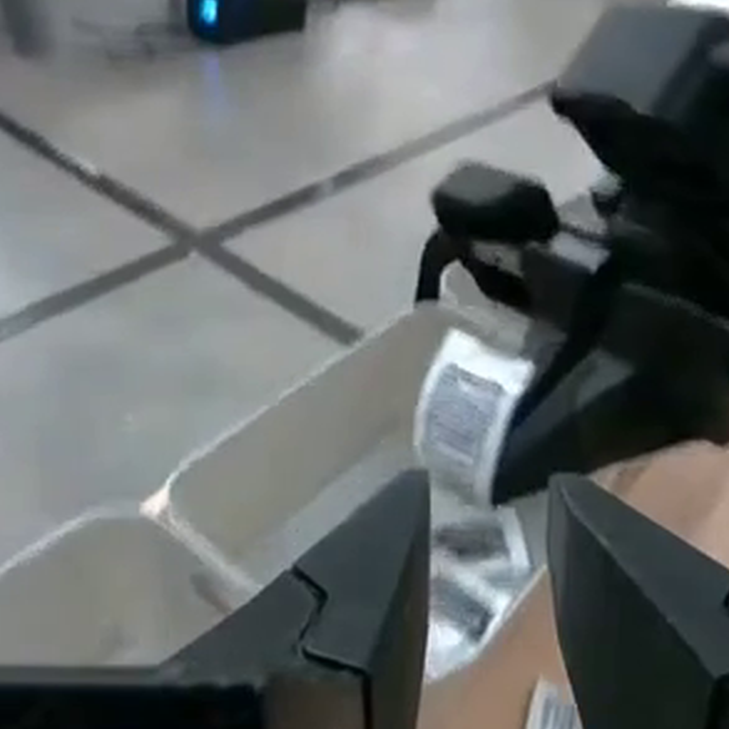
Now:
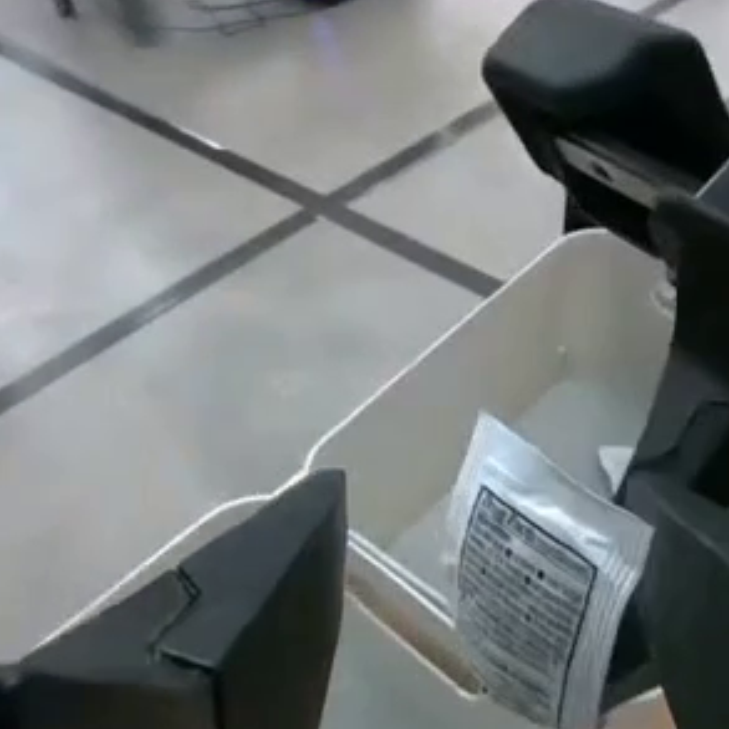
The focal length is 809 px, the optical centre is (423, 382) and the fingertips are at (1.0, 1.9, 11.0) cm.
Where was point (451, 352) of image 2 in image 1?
[311, 393]
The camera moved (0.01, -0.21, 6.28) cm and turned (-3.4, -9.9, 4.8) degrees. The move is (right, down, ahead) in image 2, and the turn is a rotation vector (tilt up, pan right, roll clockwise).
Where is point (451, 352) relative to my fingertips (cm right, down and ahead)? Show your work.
In image 1: (311, 393)
Lens distortion: small
With the camera's turn undone = (311, 393) rotated by (3.4, 9.9, -4.8) degrees = (451, 348)
Parallax in y = 348 - 352 = -4 px, too small to triangulate
Depth by eye ≈ 32.3 cm
Right of the camera = (x - centre x) × depth / focal length = (451 - 423) × 32.3 / 809 = 1.1 cm
Down from the camera = (y - centre y) × depth / focal length = (352 - 382) × 32.3 / 809 = -1.2 cm
From the fingertips = (right, down, depth) - fingertips = (1.1, -1.2, 32.3) - (1.0, 1.9, 11.0) = (0.1, -3.1, 21.3) cm
Between the fingers? no
